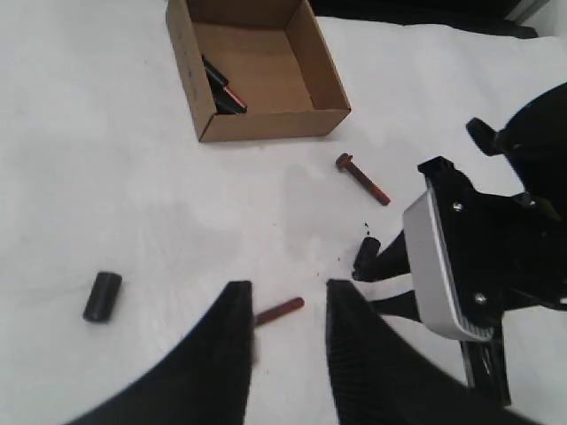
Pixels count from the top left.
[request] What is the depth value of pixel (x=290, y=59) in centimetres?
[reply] 50.4 cm
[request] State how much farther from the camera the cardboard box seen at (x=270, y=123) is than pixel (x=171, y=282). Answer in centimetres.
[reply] 6.8 cm
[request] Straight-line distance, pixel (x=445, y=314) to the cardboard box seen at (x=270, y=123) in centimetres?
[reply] 26.0 cm
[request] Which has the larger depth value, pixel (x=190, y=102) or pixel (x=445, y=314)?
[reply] pixel (x=190, y=102)
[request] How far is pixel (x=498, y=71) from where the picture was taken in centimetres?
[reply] 69.6 cm
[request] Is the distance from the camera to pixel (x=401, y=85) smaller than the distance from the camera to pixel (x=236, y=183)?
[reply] no
